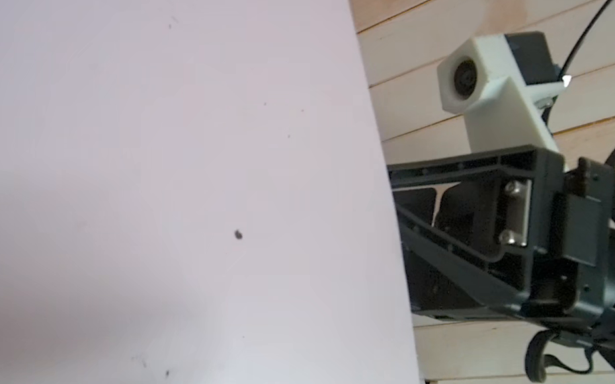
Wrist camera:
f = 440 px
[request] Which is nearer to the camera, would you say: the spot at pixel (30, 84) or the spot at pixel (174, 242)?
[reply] spot at pixel (30, 84)
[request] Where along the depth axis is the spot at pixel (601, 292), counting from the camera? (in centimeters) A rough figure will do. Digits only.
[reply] 21
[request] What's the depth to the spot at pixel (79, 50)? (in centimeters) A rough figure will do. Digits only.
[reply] 11
